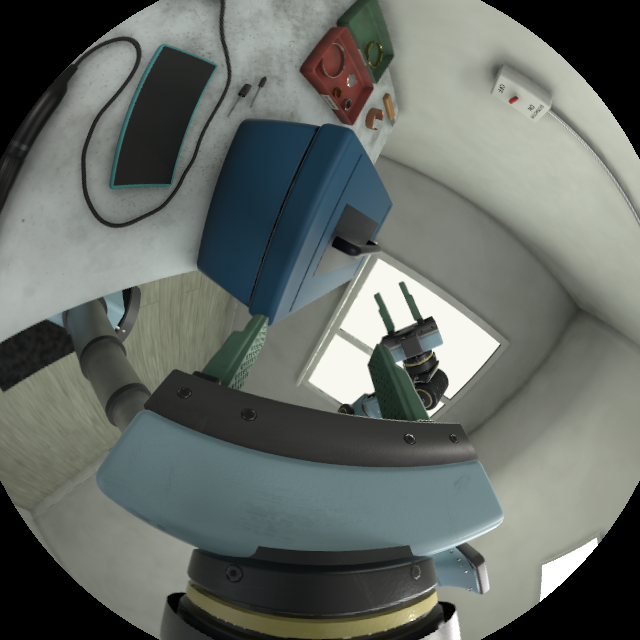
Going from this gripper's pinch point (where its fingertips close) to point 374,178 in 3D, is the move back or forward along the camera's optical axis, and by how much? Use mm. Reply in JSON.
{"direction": "forward", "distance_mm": 90}

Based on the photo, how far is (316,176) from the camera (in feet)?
0.52

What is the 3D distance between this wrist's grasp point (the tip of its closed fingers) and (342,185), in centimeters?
15.2

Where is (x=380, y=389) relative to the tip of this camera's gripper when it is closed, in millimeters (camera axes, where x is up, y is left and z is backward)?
(-26, -36, 29)

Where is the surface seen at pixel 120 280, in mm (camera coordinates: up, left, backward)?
(43, 218, -161)

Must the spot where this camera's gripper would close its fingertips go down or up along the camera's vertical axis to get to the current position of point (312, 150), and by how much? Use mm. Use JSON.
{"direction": "up", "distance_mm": 167}

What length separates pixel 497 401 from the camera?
1.17 m

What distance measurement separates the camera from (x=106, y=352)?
0.35 metres

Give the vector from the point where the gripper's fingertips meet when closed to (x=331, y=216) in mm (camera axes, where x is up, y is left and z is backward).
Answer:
(123, -12, -53)

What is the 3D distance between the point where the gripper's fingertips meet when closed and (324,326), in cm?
142.0

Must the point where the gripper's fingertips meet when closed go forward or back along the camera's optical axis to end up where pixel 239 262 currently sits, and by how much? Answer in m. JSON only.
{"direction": "forward", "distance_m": 0.072}

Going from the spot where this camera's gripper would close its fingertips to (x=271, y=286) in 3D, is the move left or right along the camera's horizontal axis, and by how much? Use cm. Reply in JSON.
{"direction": "left", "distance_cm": 5.0}

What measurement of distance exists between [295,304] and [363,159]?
7.51 inches

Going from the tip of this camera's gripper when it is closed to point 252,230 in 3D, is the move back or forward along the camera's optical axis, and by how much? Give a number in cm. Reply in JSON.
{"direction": "forward", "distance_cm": 5.2}

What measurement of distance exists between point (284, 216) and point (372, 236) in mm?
323

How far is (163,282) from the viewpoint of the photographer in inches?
42.85

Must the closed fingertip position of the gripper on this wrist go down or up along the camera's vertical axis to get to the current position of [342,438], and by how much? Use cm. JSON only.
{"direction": "down", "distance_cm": 1.8}

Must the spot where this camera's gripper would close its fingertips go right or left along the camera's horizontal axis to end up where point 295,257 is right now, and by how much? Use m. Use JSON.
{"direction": "left", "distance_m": 0.023}

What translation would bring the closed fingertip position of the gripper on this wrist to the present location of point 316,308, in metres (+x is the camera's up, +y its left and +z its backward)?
(0.099, 0.026, -1.397)

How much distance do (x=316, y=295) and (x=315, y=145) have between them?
21.8cm
